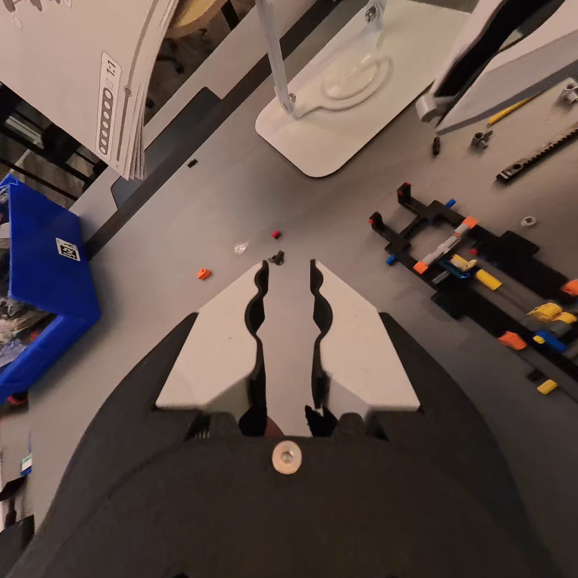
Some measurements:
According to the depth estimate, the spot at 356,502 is 1.7 inches from the camera.
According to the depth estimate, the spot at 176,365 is 2.9 inches from the camera.
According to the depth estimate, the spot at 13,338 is 12.9 inches from the camera.
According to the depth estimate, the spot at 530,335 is 6.3 inches from the camera.
